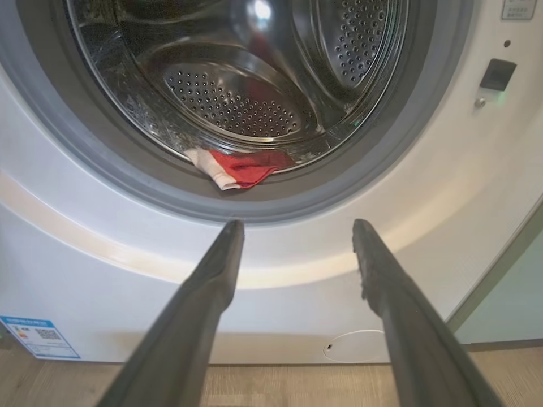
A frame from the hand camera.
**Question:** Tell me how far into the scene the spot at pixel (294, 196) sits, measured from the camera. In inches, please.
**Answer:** The camera is 10.6 in from the spot at pixel (294, 196).

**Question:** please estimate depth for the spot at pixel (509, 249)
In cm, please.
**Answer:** Close to 30.0 cm.

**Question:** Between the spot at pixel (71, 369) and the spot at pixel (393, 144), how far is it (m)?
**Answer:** Estimated: 0.574 m.

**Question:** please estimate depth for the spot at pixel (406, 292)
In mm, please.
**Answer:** The camera is 72 mm from the spot at pixel (406, 292).

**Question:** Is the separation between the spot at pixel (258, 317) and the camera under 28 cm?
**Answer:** No

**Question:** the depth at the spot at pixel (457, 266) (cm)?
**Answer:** About 30.1 cm.

